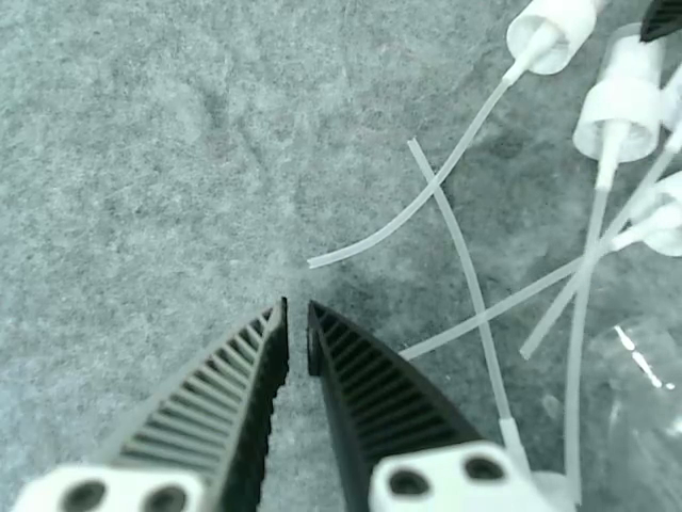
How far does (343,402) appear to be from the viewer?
3.81 inches

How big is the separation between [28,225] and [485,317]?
0.502 feet

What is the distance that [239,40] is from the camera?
0.17 metres

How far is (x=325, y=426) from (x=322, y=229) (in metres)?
0.06

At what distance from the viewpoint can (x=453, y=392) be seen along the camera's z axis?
147 millimetres

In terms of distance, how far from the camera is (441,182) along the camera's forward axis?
0.16 metres

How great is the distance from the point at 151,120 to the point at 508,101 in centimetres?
12.1

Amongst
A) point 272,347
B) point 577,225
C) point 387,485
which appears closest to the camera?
point 387,485

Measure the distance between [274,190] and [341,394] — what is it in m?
0.08

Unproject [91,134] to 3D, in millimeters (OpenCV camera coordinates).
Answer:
(-86, -44, 166)

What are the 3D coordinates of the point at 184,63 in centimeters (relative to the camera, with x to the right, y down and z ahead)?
(-5.5, -7.0, 16.9)

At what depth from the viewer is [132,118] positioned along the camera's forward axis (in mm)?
167

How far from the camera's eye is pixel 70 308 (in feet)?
0.51

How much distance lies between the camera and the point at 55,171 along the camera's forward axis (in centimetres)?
16.5

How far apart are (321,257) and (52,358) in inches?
3.57

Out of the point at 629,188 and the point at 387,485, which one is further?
the point at 629,188

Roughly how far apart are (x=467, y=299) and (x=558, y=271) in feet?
0.10

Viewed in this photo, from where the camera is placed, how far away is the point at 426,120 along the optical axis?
0.529 feet

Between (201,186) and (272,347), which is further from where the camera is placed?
(201,186)

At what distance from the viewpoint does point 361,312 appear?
151mm

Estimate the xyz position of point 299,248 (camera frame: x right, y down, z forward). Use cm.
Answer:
(-1.3, -0.5, 15.5)

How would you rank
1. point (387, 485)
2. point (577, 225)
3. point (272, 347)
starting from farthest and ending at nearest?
1. point (577, 225)
2. point (272, 347)
3. point (387, 485)
